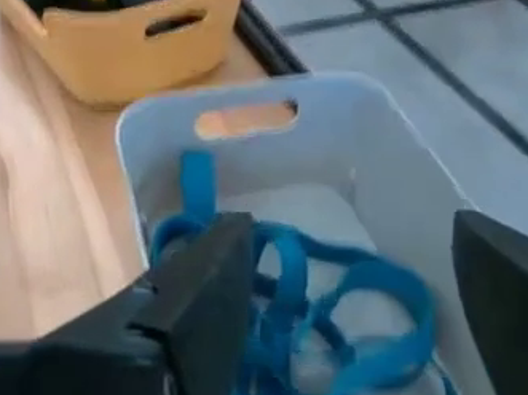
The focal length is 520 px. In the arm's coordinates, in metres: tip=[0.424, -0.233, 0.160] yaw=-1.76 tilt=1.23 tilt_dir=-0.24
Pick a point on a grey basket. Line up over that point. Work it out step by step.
Grey basket: at (267, 129)
Going straight down, the gripper lands: below the picture
Error right in the picture ≈ -0.013 m
Error up in the picture ≈ 0.155 m
Picture right, in the arm's axes = (cos(yaw), sin(yaw)) = (cos(-1.76), sin(-1.76)) = (-0.188, -0.982)
Picture up, in the arm's axes = (-sin(yaw), cos(yaw)) = (0.982, -0.188)
Move = error right × picture right + error up × picture up = -0.013 × (-0.188, -0.982) + 0.155 × (0.982, -0.188) = (0.155, -0.016) m
Goal = tip + move = (0.424, -0.233) + (0.155, -0.016) = (0.579, -0.249) m
Length of the move = √(0.155² + (-0.016)²) = 0.156 m
Already lined up (within 0.02 m)? 0.156 ≥ 0.02, so no
